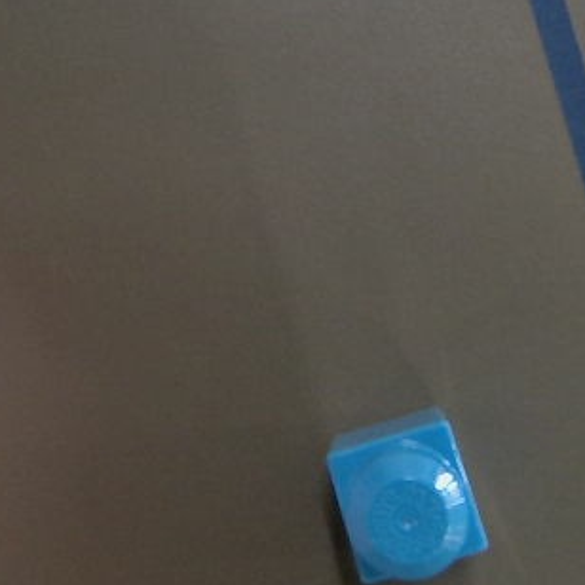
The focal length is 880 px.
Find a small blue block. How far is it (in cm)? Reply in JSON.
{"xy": [409, 509], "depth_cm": 19.4}
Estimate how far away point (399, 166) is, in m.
0.263
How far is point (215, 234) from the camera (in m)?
0.265
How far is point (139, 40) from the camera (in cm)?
27.9
